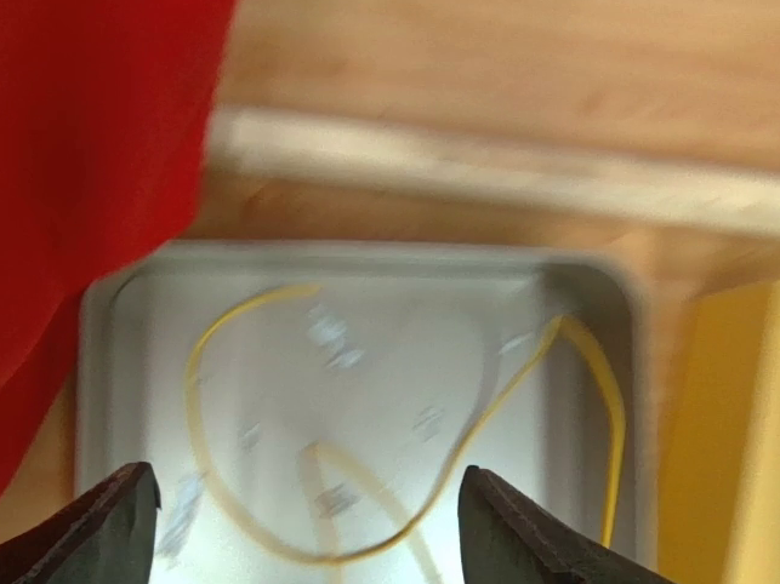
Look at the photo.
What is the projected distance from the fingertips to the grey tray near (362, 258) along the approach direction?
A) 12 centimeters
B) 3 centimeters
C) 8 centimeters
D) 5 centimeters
A

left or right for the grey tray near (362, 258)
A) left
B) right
B

